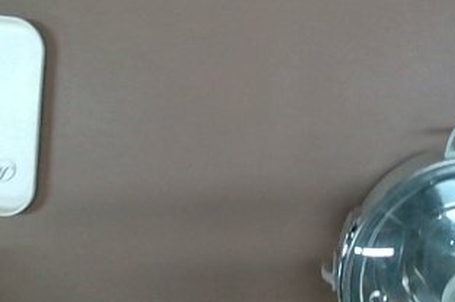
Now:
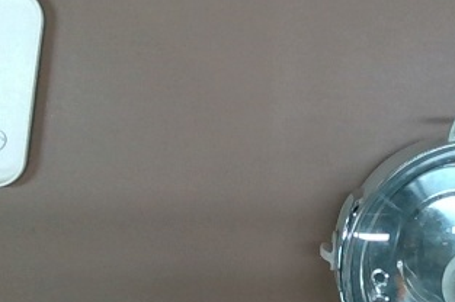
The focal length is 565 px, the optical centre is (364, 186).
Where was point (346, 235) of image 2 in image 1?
[344, 257]
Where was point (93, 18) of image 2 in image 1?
[92, 44]
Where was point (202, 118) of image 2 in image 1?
[203, 139]
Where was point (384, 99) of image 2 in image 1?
[383, 112]
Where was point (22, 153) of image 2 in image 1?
[31, 181]
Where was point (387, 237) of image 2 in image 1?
[391, 251]
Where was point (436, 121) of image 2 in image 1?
[438, 131]
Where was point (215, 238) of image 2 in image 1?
[221, 258]
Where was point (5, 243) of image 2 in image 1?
[19, 269]
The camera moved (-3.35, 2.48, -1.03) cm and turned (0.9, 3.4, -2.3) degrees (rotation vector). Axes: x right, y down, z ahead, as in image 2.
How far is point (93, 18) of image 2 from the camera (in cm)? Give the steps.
Match in image 1: (92, 44)
Lens distortion: small
Without the rotation = (92, 44) rotated by (-0.9, -3.4, 2.3) degrees = (57, 37)
Parallax in x = 57 - 93 = -36 px
Pixels from centre = 57 - 364 = -307 px
Depth = (focal length * move right - pixels from centre * move ahead) / parallax = (565 * (-3.35) - (-307) * (-1.03)) / (-36) = (-1892.75 - 316.21) / (-36) = -2208.96 / (-36) = 61.4 cm
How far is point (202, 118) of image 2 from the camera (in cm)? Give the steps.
Match in image 1: (203, 139)
Lens distortion: small
Without the rotation = (203, 139) rotated by (-0.9, -3.4, 2.3) degrees = (168, 140)
Parallax in x = 168 - 202 = -34 px
Pixels from centre = 168 - 364 = -196 px
Depth = (focal length * move right - pixels from centre * move ahead) / parallax = (565 * (-3.35) - (-196) * (-1.03)) / (-34) = (-1892.75 - 201.88) / (-34) = -2094.63 / (-34) = 61.6 cm
